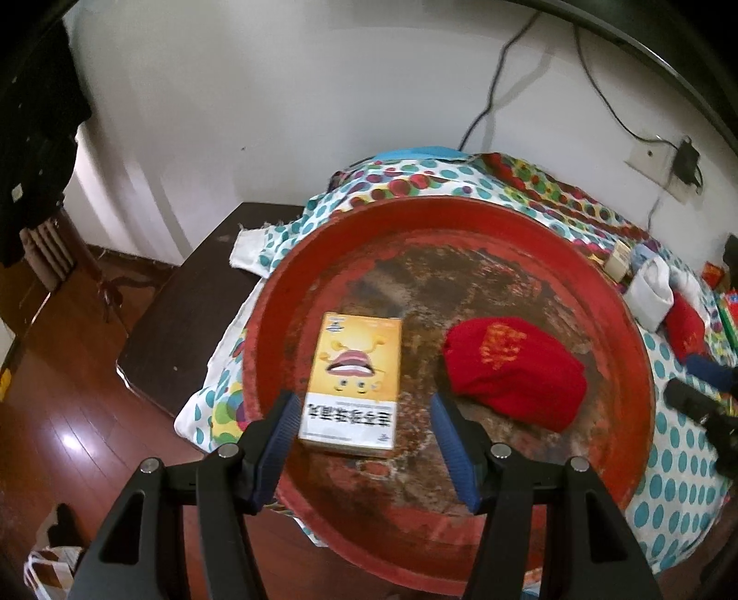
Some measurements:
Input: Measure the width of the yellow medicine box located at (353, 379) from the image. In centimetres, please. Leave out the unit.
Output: 5.2
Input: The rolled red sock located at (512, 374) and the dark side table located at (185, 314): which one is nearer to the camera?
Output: rolled red sock
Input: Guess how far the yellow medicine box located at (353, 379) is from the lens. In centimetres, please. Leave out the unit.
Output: 15.8
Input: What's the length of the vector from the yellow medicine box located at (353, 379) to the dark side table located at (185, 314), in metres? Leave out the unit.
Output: 0.391
